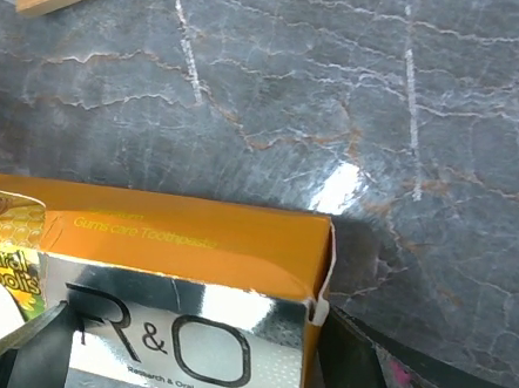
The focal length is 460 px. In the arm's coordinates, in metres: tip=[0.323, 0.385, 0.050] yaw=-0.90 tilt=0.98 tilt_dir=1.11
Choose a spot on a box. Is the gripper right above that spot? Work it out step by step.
Box: pixel (199, 293)
Going straight down, the gripper lands at: (192, 317)
Offset right in the image ≈ 0.017 m
Offset up in the image ≈ 0.011 m
Image right, in the arm's axes = (cos(yaw), sin(yaw)) = (cos(-0.90), sin(-0.90)) = (0.622, -0.783)
Image up, in the arm's axes = (-sin(yaw), cos(yaw)) = (0.783, 0.622)
Move = offset right × image right + offset up × image up = 0.017 × (0.622, -0.783) + 0.011 × (0.783, 0.622) = (0.019, -0.006) m
Target = tip + move = (0.323, 0.385) + (0.019, -0.006) = (0.342, 0.379) m
Distance to move = √(0.019² + (-0.006)²) = 0.01992 m
Lined up (within 0.02 m)? 0.01992 < 0.02, so yes
